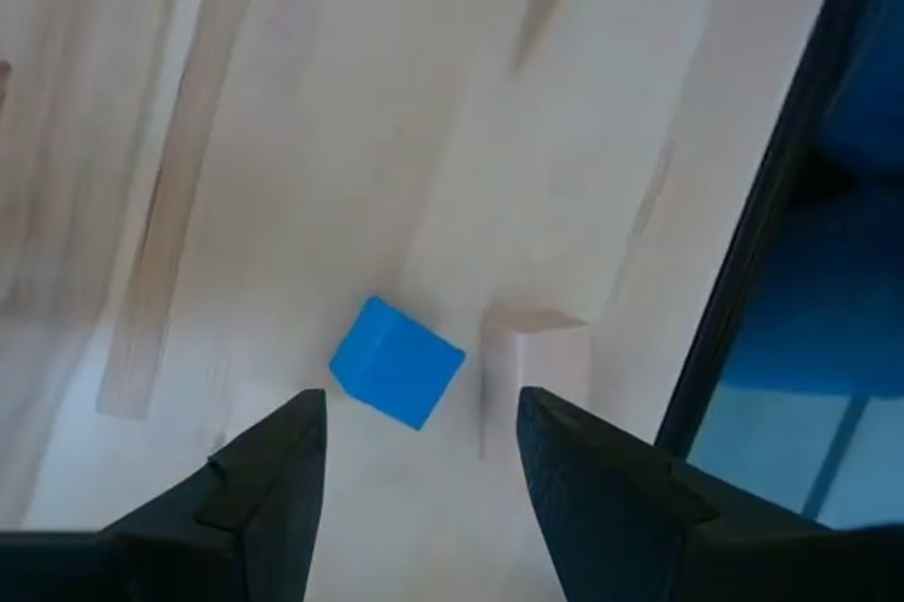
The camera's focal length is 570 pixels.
Q: How much left-right adjustment before the fingers are lined up with the blue cube, in centimeters?
A: Measured sideways from the fingers, the position of the blue cube is 0.4 cm left.
Q: How much left-right adjustment before the fingers are lined up with the small plain wood block, in centimeters?
A: Measured sideways from the fingers, the position of the small plain wood block is 4.8 cm right.
Q: Along the direction of approach, how far does the small plain wood block lie ahead of the tips, in centimeters?
A: Counting only the direction the gripper points, the small plain wood block is ahead of the jaw tips by 10.0 cm.
Q: How far in the gripper's pointing direction does the blue cube lie beyond the fingertips, in centimeters?
A: The gripper's remaining advance to be level with the blue cube is 6.5 cm.
